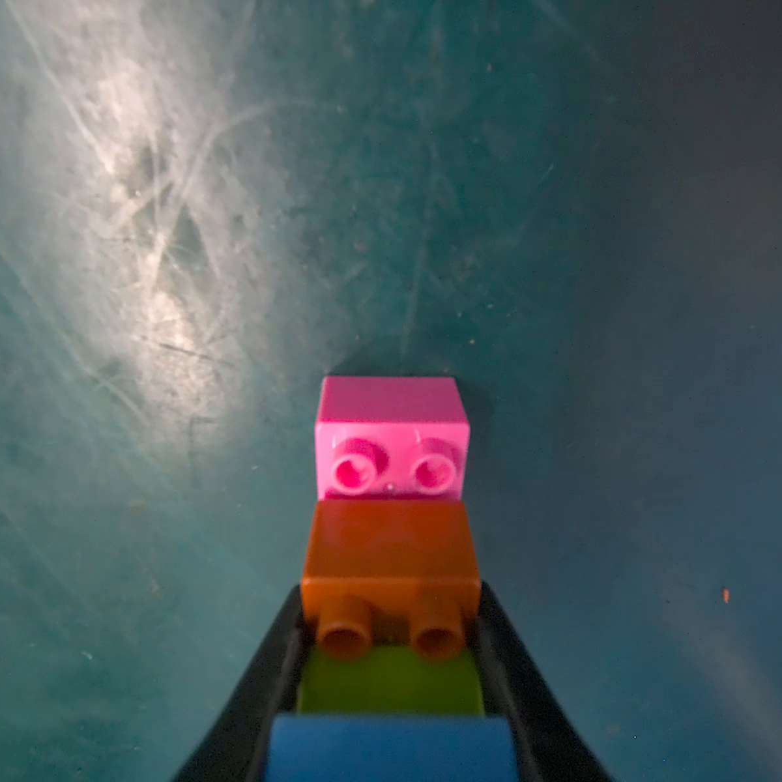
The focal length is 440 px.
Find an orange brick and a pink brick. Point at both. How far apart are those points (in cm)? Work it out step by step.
Orange brick: pixel (391, 577), depth: about 7.6 cm
Pink brick: pixel (391, 425), depth: about 8.7 cm
Offset across the image: about 2.4 cm
Depth offset = 8.7 - 7.6 = 1.1 cm
Total distance = sqrt(offset across the image^2 + depth offset^2) = sqrt(2.4^2 + 1.1^2) = 2.6 cm
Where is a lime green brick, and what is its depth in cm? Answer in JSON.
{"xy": [357, 691], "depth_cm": 7.2}
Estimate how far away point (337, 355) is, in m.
0.102
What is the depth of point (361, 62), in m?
0.078
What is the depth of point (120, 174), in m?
0.085
